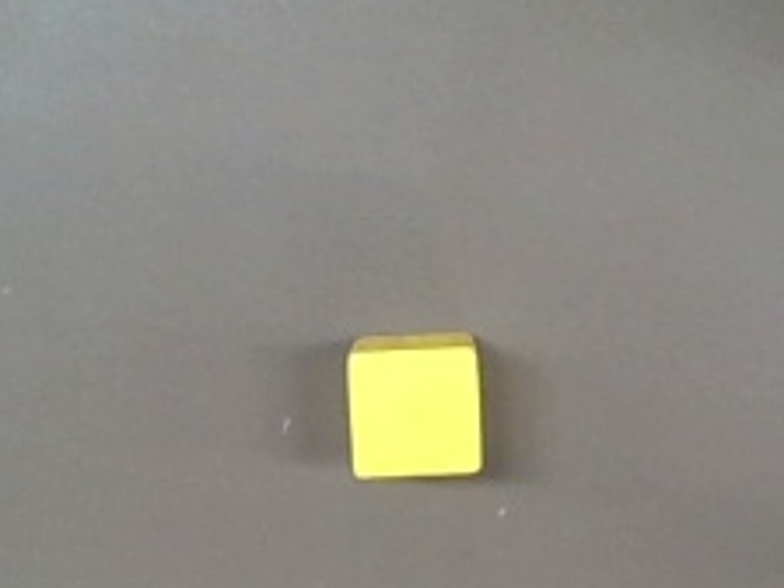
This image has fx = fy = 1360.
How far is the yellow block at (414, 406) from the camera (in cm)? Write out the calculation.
True size ≈ 5.3 cm
Endpoints: (411, 338), (418, 474)
Apparent size = sqrt((418 - 411)^2 + (474 - 338)^2) = 136 px
Depth = focal length * true size / apparent size = 1360 * 5.3 / 136 = 53.0 cm
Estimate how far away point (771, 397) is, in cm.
56.4
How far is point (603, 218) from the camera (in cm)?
55.7
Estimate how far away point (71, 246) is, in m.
0.570
